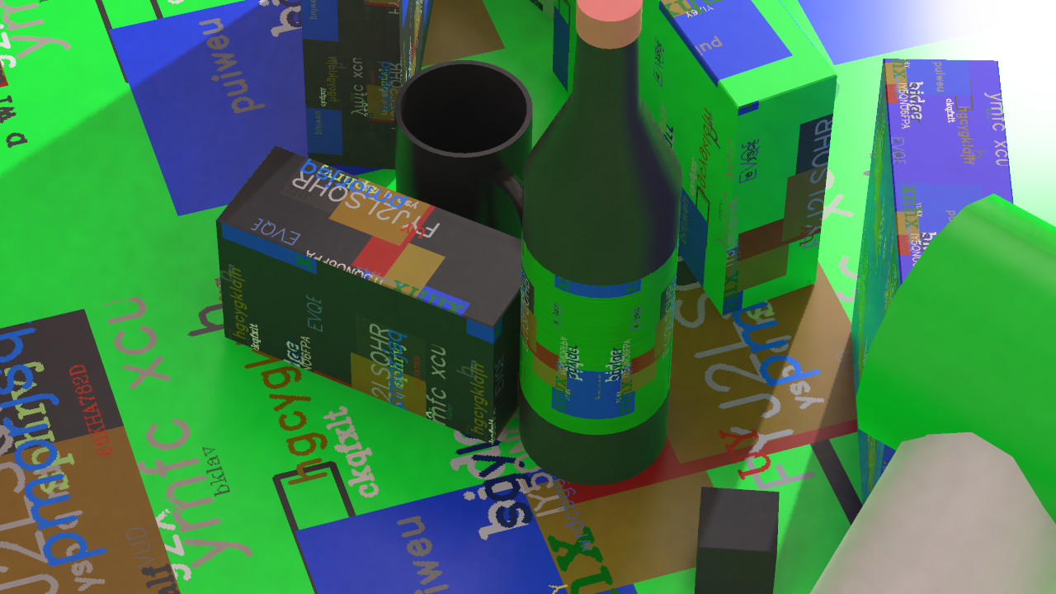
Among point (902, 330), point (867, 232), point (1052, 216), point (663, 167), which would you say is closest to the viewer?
point (902, 330)

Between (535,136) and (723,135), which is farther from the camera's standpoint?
(535,136)

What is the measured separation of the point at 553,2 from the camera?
79.90 inches

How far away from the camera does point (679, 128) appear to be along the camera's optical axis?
6.098 feet

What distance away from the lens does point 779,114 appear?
1793mm

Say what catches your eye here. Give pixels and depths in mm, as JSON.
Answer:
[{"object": "bottle", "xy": [599, 266], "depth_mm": 1690}, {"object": "box", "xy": [374, 292], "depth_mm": 1787}]

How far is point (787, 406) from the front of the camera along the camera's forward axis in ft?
6.07

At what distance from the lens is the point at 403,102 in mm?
1860

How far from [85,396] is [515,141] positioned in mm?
259

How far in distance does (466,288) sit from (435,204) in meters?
0.09

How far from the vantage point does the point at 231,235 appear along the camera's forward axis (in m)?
1.81

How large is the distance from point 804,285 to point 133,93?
395 mm

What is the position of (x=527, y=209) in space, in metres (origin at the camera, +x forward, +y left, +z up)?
(1.698, 0.000, 0.041)

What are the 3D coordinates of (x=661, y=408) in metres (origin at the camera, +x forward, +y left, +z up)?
(1.797, -0.067, -0.056)

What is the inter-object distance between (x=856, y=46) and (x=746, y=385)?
10.47 inches

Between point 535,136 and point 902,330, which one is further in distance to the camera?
point 535,136

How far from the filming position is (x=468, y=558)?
1.78 m

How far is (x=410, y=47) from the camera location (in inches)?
76.54
